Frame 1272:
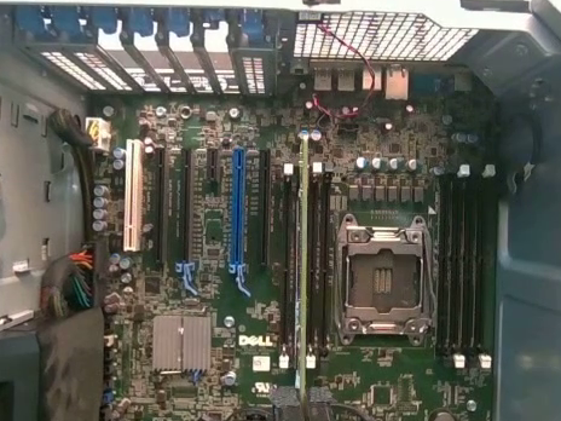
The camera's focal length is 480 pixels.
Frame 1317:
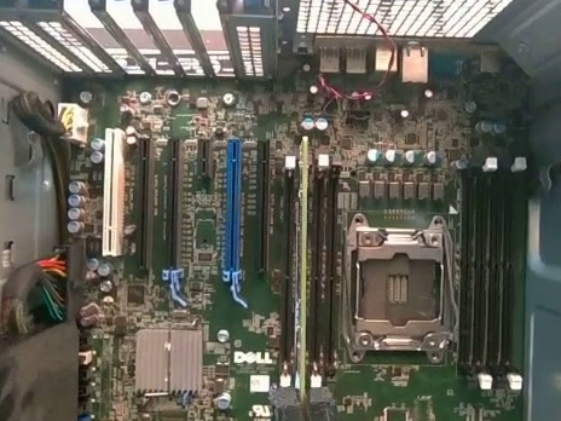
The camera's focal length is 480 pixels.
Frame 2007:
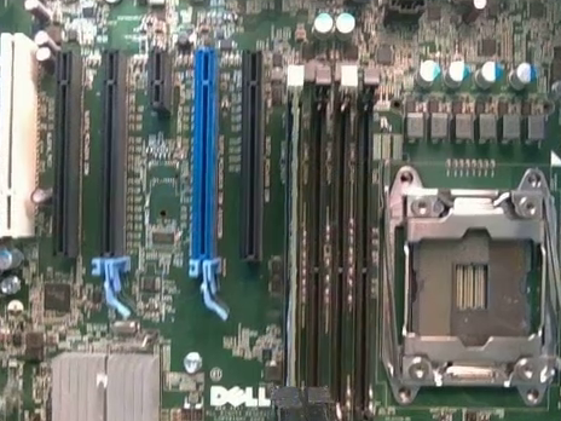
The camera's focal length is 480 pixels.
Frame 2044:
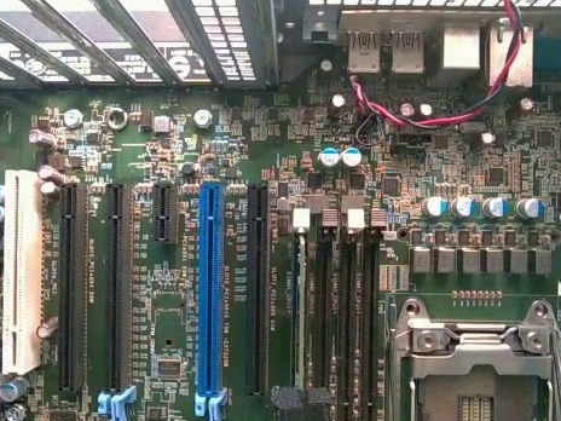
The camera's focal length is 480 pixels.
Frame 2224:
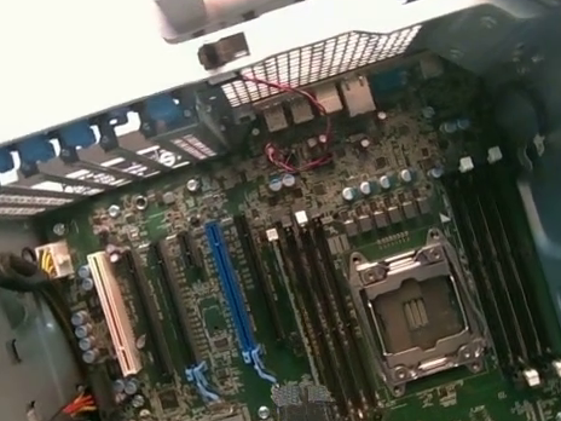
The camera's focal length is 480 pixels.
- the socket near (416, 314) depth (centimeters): 32.8
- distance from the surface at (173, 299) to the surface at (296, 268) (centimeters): 8.7
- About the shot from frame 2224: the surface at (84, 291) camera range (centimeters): 33.5
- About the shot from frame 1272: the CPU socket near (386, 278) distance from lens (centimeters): 37.9
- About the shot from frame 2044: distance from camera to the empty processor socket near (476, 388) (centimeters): 20.5
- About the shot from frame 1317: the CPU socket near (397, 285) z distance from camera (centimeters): 33.3
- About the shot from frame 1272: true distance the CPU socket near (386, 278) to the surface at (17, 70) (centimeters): 29.3
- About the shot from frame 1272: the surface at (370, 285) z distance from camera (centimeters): 37.8
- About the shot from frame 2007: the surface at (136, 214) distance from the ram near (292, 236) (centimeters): 7.0
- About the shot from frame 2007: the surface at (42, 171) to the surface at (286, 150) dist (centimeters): 11.1
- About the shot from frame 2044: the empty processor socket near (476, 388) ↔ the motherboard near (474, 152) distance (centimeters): 10.3
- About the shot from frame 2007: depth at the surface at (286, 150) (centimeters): 21.2
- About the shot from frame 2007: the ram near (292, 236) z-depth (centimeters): 20.4
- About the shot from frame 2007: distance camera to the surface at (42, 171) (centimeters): 21.4
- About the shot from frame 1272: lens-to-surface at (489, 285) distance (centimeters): 38.1
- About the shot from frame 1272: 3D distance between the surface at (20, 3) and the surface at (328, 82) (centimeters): 21.4
